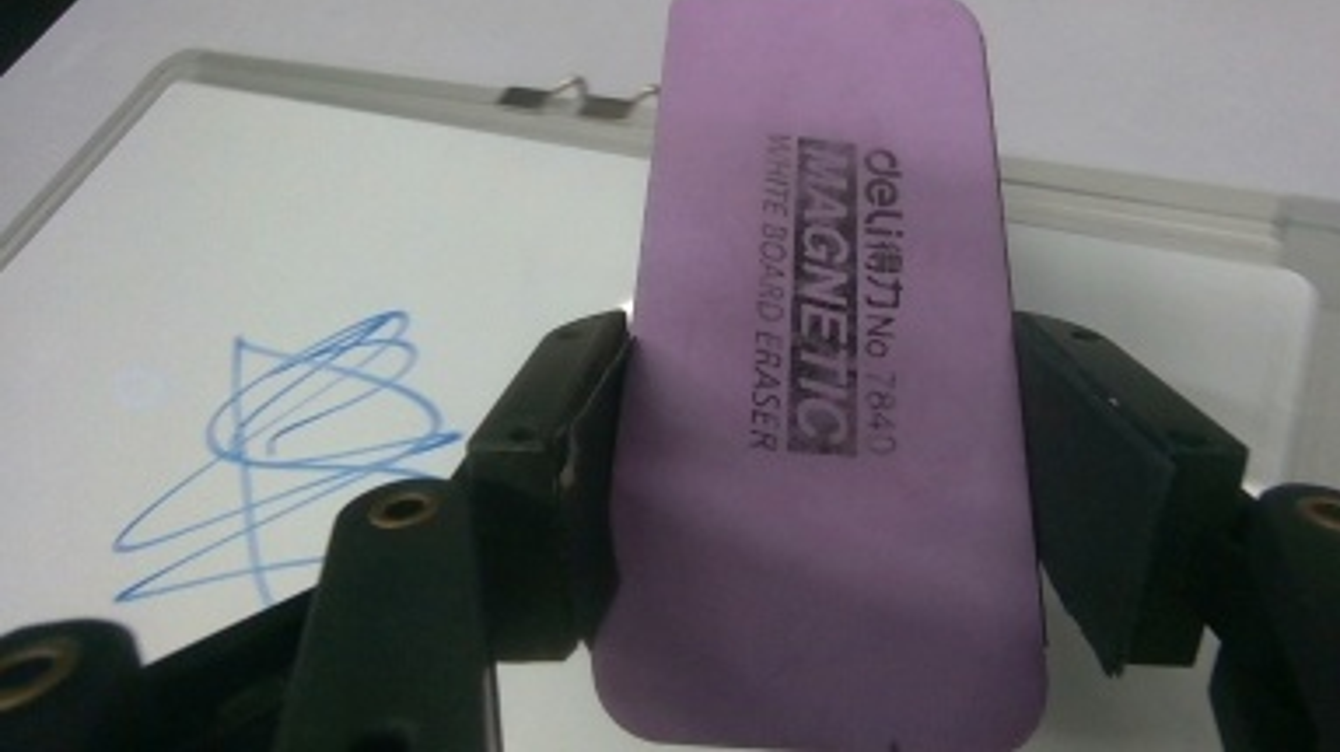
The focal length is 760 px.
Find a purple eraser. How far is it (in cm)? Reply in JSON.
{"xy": [820, 624], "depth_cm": 8.2}
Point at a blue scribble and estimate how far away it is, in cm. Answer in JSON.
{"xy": [302, 393], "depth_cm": 21.7}
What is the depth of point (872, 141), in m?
0.102
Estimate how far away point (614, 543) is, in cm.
8.5
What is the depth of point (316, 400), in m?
0.214
